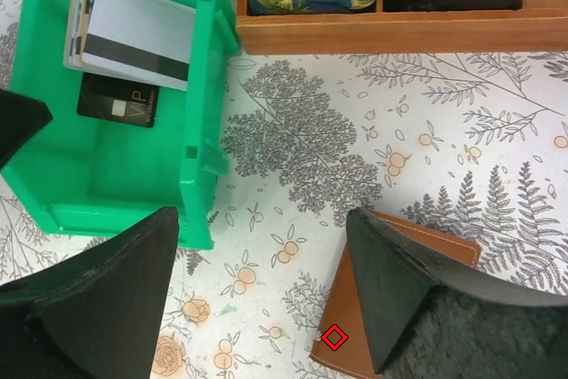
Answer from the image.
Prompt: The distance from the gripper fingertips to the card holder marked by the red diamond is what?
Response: ~142 mm

